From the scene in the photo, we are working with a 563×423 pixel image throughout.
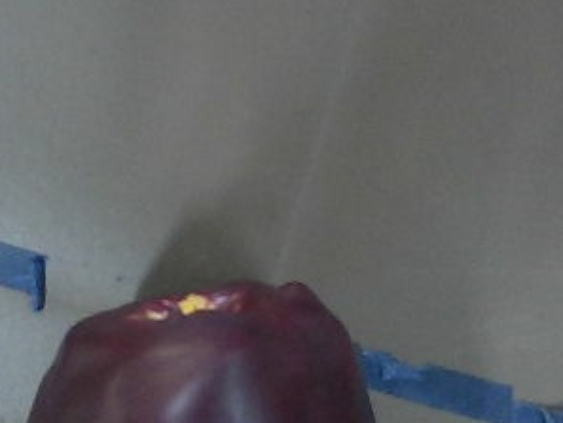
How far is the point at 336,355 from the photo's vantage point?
0.162m

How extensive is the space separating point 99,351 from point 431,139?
0.084 metres

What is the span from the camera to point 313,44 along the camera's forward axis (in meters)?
0.187

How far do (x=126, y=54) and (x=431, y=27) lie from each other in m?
0.064

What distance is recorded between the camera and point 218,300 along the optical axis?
6.67 inches

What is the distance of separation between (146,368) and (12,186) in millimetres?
67

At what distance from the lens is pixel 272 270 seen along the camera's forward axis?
197mm

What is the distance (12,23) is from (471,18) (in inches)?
3.76

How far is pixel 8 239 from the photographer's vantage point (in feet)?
0.638

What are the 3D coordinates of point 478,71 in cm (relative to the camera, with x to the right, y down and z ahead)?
(4.1, -2.9, 18.9)

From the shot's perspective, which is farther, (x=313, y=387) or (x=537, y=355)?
(x=537, y=355)

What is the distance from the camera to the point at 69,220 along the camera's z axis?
19.4 cm

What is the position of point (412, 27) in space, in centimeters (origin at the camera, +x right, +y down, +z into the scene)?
(2.7, -3.8, 18.7)

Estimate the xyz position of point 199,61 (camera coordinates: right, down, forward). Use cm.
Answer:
(-1.7, -3.2, 18.8)

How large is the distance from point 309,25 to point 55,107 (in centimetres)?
5.7

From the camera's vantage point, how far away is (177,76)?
7.41 inches

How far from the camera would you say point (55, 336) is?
199 millimetres

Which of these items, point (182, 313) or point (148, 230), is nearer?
point (182, 313)

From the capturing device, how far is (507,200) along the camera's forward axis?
0.195 m

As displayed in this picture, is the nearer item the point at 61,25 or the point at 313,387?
the point at 313,387

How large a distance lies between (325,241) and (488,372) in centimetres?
4.8
